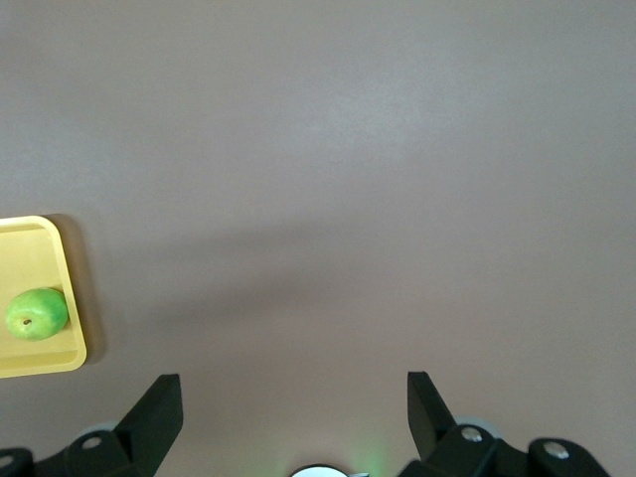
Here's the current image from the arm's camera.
**Question:** For the log: distance between the tray at <40, 356> and the surface at <442, 244>? In cm, please. Number only.
**Answer:** 71.1

**Question:** If I'm looking through this camera, how far away is the apple at <37, 313>? In cm, please. Number only.
**Answer:** 58.1

**Question:** How far do you reckon the surface at <73, 419> is from the apple at <37, 313>? In cm, please. Number only.
**Answer:** 24.5

**Question:** how far away is the tray at <40, 356> from the camera in this shot
In cm, please. Number only.
**Answer:** 65.8

**Question:** how far away is the surface at <114, 247> from the camera in this shot
In cm, please. Number only.
**Answer:** 63.1

**Question:** How far from the surface at <114, 247> is the surface at <289, 205>? In cm, please. Number only.
**Answer:** 29.9

**Question:** is the surface at <265, 338> further away than 100 centimetres from cam
Yes or no?
**Answer:** No

